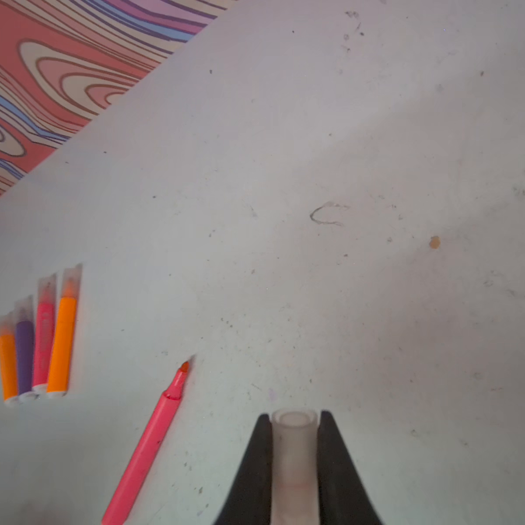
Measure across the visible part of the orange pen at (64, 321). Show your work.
True size ≈ 13.8 cm
Edges: (56, 397), (71, 268)
Size in pixels = √((71 − 56)² + (397 − 268)²) = 130 px
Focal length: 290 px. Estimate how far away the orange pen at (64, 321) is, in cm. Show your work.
Depth = focal length × true size / size in pixels = 290 × 13.8 / 130 = 30.8 cm
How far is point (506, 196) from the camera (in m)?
0.169
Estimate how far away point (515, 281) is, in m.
0.155
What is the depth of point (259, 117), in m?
0.288
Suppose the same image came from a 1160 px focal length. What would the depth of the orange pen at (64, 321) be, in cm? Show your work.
Depth = focal length × true size / size in pixels = 1160 × 13.8 / 130 = 123.1 cm
